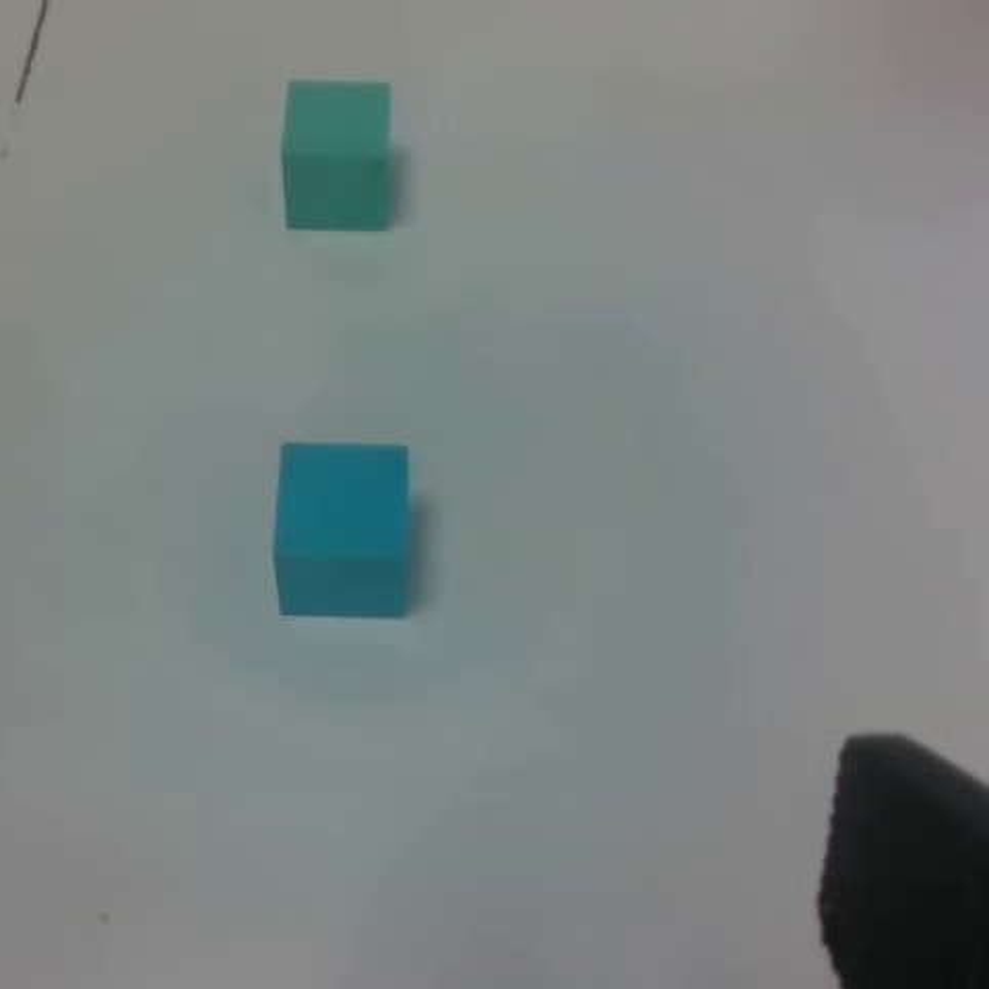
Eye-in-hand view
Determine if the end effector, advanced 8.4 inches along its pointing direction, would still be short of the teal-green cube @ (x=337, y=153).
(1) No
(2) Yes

(2)

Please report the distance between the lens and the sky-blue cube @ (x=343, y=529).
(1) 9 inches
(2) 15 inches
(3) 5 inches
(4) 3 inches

(2)

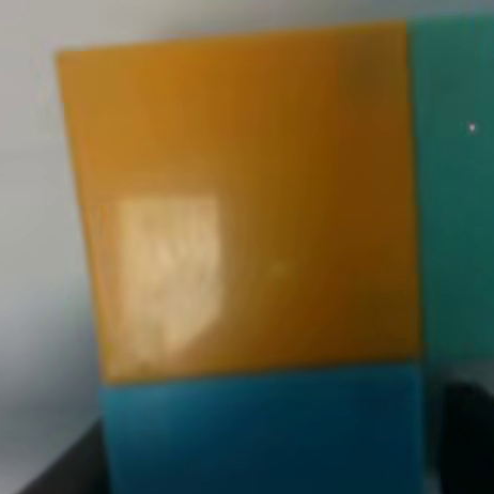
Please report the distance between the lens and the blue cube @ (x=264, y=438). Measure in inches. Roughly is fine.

4 inches

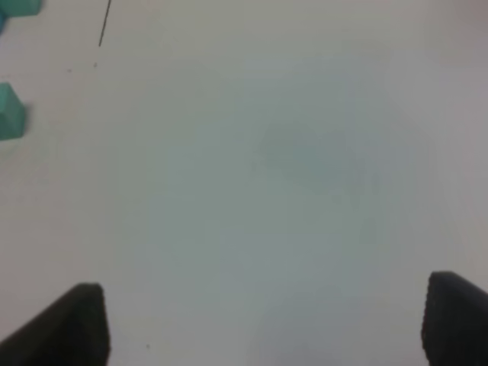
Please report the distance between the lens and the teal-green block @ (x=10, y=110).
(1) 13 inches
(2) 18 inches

(2)

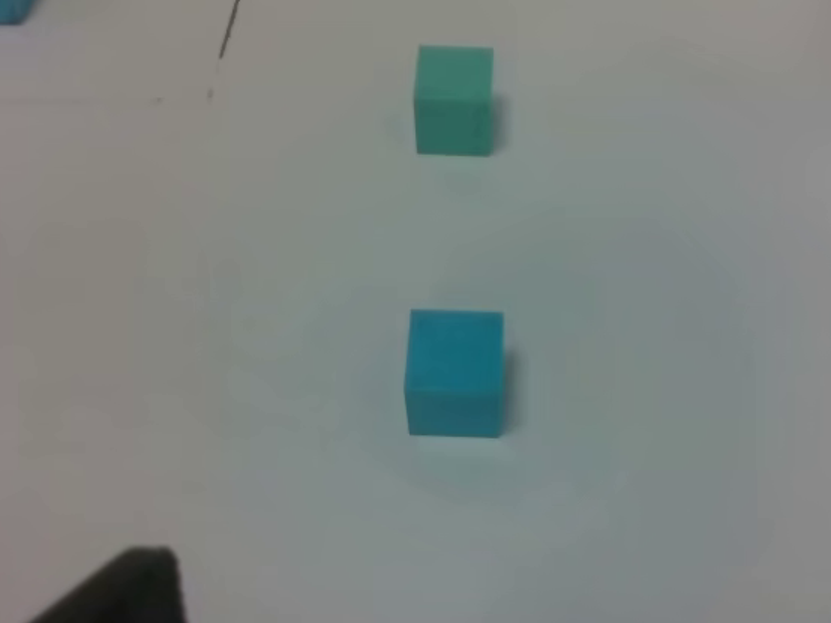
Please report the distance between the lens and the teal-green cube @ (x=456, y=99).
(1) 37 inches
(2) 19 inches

(2)

